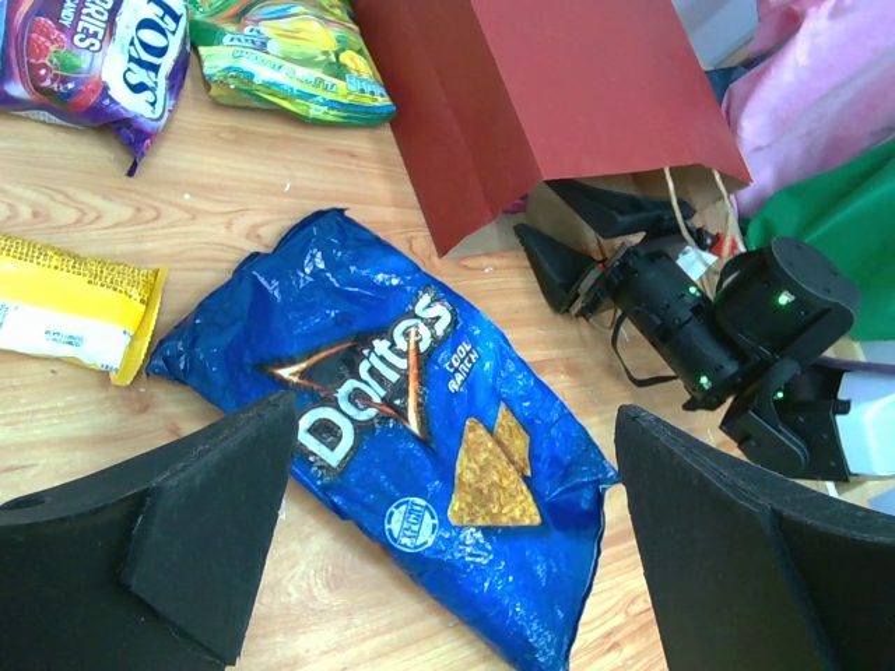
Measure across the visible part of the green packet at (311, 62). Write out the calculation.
Actual span ≈ 11.8 cm
Edge pixels: (202, 62), (372, 62)
Span in pixels = 372 - 202 = 170 px
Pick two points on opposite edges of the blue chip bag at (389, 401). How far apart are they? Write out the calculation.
Actual span ≈ 29.3 cm
Edge pixels: (232, 275), (594, 567)
Span in pixels = √((594 - 232)² + (567 - 275)²) = 465 px
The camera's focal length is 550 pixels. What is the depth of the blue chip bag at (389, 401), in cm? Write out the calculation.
Distance from the camera = focal length · actual span / span in pixels = 550 · 29.3 / 465 = 34.7 cm
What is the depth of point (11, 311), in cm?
23.7
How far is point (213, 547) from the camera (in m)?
0.100
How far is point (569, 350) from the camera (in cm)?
46.2
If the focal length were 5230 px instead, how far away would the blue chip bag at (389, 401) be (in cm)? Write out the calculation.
Distance from the camera = focal length · actual span / span in pixels = 5230 · 29.3 / 465 = 329.5 cm
